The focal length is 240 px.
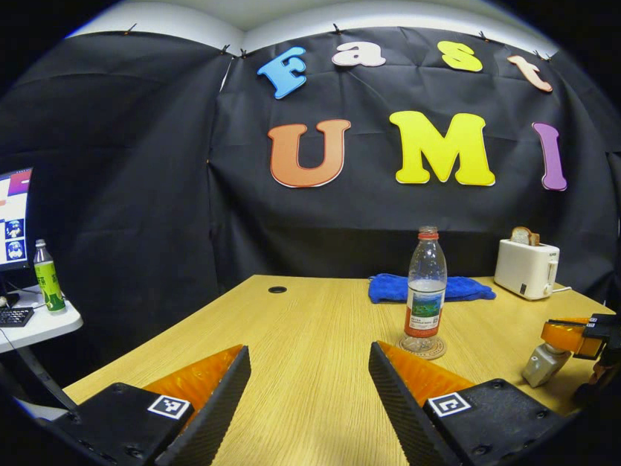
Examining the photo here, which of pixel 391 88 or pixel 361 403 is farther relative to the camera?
pixel 391 88

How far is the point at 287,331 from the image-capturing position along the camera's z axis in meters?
0.383

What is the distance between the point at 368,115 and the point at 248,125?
45.7 cm

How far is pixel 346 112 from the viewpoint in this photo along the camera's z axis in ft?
2.401

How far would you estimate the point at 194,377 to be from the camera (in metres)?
0.090

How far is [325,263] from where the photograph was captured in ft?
2.436

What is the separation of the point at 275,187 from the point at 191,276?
0.456m

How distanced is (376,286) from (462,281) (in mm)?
250

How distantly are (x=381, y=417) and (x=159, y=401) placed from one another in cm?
22.4

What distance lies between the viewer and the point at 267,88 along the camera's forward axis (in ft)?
2.762

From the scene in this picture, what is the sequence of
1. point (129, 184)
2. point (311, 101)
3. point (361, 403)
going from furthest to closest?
point (311, 101) → point (129, 184) → point (361, 403)

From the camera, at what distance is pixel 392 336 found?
0.355 metres

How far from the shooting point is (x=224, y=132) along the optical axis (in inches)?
32.85

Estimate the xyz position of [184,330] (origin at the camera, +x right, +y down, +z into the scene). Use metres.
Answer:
(-0.238, 0.200, 0.364)

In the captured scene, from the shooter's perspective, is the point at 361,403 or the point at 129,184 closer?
the point at 361,403

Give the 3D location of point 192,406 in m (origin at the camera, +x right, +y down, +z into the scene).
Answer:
(-0.049, 0.078, 0.062)

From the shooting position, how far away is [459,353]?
0.865 ft

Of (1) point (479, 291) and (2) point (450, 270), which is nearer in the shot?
(1) point (479, 291)

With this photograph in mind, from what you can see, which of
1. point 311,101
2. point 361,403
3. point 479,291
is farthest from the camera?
point 311,101

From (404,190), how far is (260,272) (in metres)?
0.573

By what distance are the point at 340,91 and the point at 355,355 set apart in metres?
0.927

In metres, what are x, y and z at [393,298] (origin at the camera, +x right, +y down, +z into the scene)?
(0.196, 0.170, 0.513)

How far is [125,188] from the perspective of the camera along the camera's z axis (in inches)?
22.29
